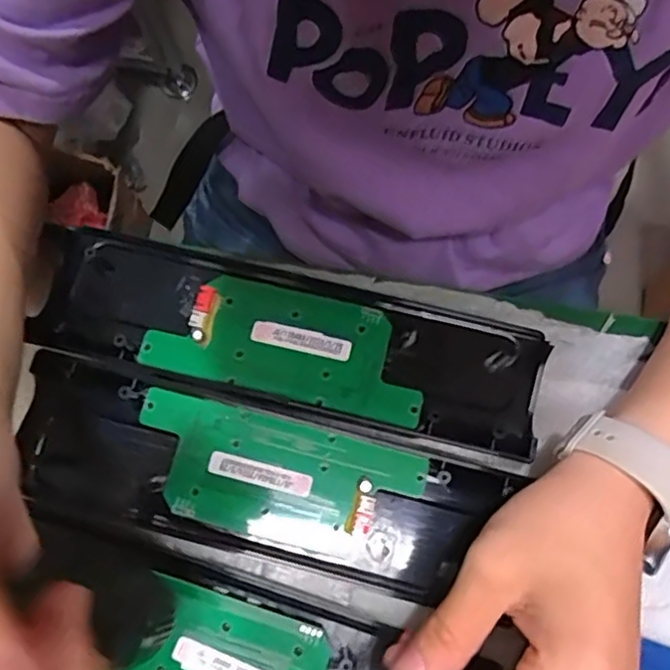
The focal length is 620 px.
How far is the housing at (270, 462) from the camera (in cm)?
29.0
